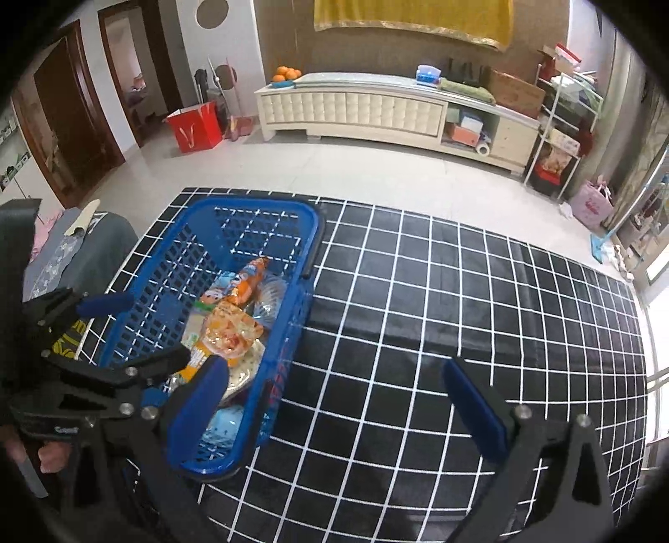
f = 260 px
1. Between the surface at (123,275) and the surface at (414,246), what's the distance in centimetres? Number only.
48.9
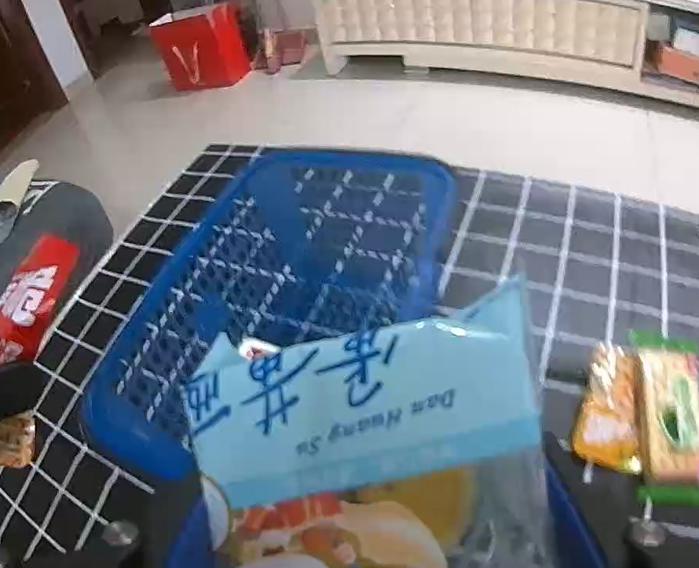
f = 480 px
2. Between the surface at (568,414) and the surface at (100,97), what's the distance in centimetres? Number only.
251.8
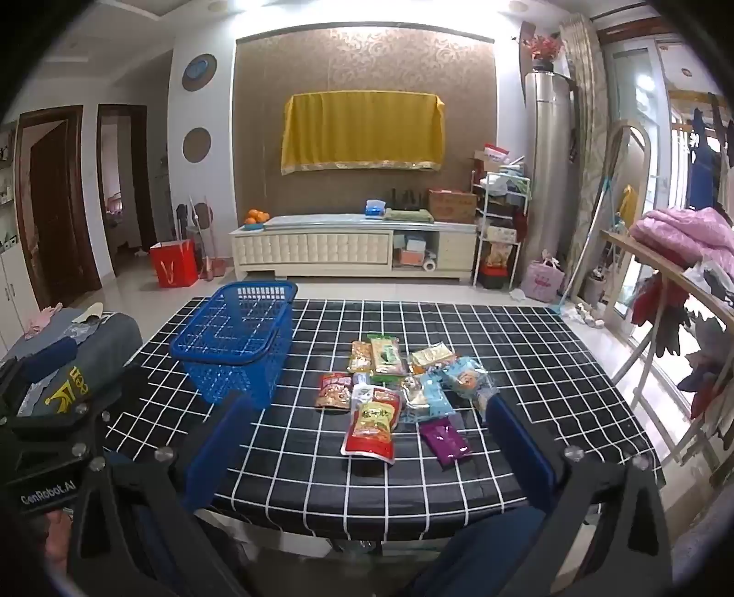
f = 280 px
3. Between the surface at (551,204) and the surface at (358,263), what's the distance in centimetres? Number only.
136.8
